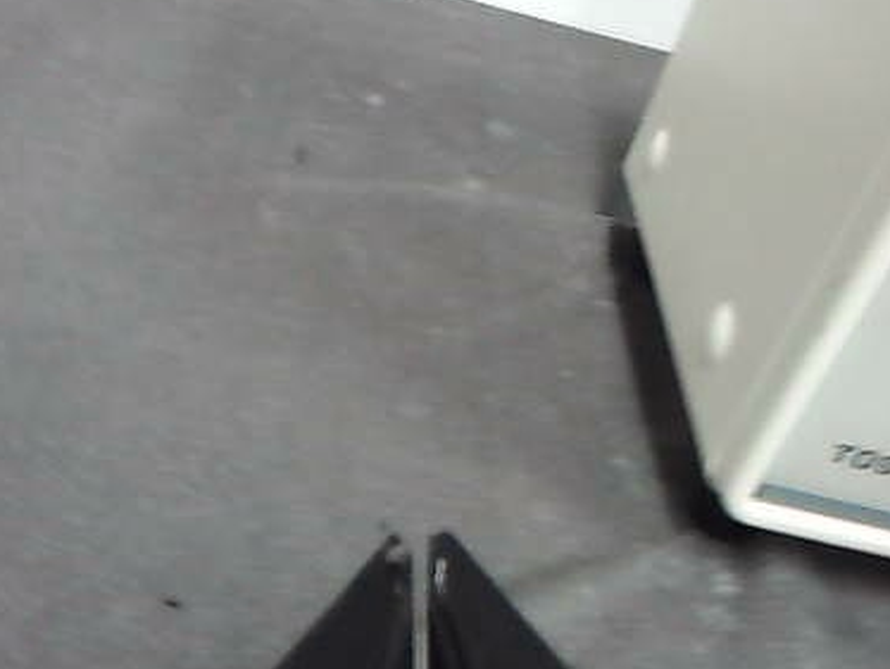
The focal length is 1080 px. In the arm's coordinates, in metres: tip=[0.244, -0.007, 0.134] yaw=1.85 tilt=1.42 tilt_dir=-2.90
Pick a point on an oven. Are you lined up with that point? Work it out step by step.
Oven: at (881, 141)
Going straight down, the gripper lands: below the picture
Offset right in the picture ≈ 0.099 m
Offset up in the picture ≈ 0.140 m
Picture right, in the arm's axes = (cos(yaw), sin(yaw)) = (cos(1.85), sin(1.85)) = (-0.276, 0.961)
Picture up, in the arm's axes = (-sin(yaw), cos(yaw)) = (-0.961, -0.276)
Move = offset right * picture right + offset up * picture up = 0.099 * (-0.276, 0.961) + 0.140 * (-0.961, -0.276) = (-0.162, 0.056) m
New position = tip + move = (0.244, -0.007) + (-0.162, 0.056) = (0.082, 0.049) m
Length of the move = sqrt((-0.162)^2 + 0.056^2) = 0.171 m
Lined up (within 0.02 m)? 0.171 >= 0.02, so no
